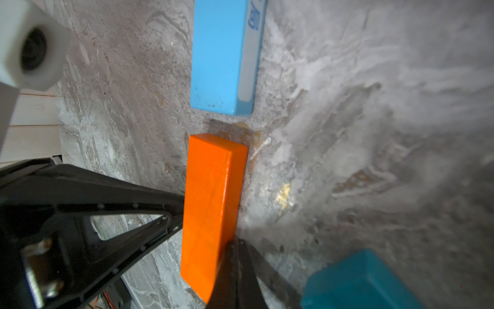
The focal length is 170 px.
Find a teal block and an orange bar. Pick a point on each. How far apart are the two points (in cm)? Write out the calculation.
Teal block: at (357, 283), depth ≈ 5.2 cm
Orange bar: at (217, 159), depth ≈ 7.8 cm
Gap across the image ≈ 5.7 cm
Depth gap = 7.8 − 5.2 = 2.6 cm
Total distance = √(gap across the image² + depth gap²) = √(5.7² + 2.6²) = 6.3 cm
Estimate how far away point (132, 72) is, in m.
0.14
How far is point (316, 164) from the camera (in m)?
0.07
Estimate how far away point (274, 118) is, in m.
0.07
